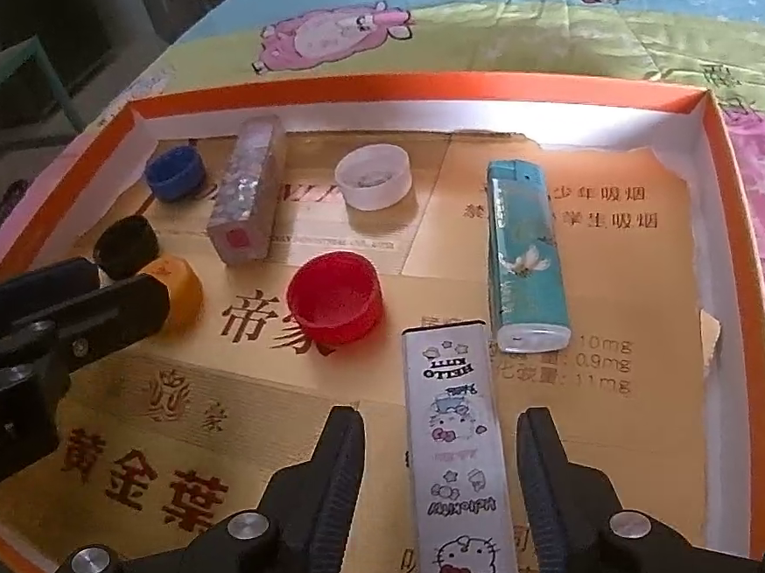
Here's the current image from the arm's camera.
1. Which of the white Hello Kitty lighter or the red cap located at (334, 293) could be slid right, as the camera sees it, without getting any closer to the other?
the white Hello Kitty lighter
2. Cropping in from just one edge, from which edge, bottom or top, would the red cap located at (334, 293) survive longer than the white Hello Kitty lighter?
bottom
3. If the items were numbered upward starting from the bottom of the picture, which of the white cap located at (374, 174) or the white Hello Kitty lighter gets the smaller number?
the white Hello Kitty lighter
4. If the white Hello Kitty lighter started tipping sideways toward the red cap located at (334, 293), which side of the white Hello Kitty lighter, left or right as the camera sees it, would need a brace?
left
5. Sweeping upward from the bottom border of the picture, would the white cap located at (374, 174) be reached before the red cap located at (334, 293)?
no
